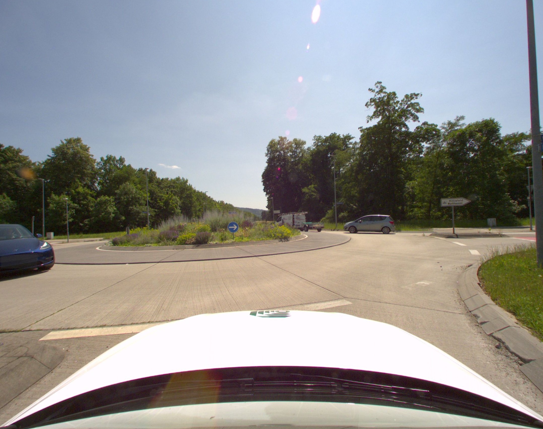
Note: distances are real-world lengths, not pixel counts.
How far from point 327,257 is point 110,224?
4866 centimetres

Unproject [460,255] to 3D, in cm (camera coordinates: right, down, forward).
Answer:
(656, 143, 862)

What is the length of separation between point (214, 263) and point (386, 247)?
7633 mm

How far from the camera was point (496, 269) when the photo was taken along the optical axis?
17.8 ft

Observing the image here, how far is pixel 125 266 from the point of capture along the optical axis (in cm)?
800

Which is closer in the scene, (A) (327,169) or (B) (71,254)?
(B) (71,254)

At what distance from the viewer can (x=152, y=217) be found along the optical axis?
193 ft

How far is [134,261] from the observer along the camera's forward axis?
863 centimetres

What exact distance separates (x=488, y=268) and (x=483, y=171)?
106ft

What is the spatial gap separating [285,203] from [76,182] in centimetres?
4327

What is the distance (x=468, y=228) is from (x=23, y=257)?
107 ft

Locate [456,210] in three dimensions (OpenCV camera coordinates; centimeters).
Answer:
(2289, -41, 3086)

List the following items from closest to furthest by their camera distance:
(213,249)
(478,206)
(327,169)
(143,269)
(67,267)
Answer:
(143,269) → (67,267) → (213,249) → (478,206) → (327,169)

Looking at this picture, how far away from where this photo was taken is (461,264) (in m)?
7.11

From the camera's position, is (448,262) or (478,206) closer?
(448,262)

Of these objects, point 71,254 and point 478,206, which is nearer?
point 71,254

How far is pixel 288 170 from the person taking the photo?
5798cm

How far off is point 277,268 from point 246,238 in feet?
20.2

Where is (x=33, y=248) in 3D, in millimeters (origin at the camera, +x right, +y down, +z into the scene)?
(-7557, 1072, 7592)

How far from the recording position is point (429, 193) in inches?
1460

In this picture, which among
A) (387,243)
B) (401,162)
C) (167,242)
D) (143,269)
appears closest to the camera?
(143,269)

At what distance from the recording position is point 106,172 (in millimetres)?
49685

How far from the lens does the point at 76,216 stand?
4128cm
